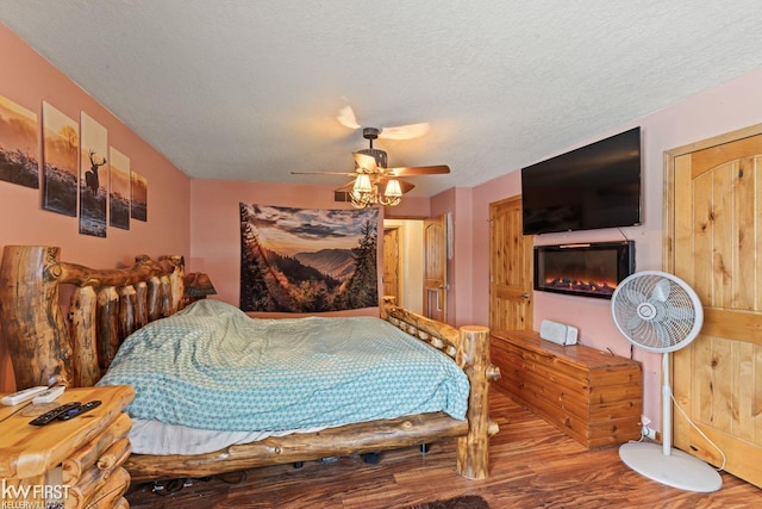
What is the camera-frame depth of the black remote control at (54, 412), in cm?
112.3
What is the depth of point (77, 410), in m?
1.157
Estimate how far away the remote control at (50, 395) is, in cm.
126.5
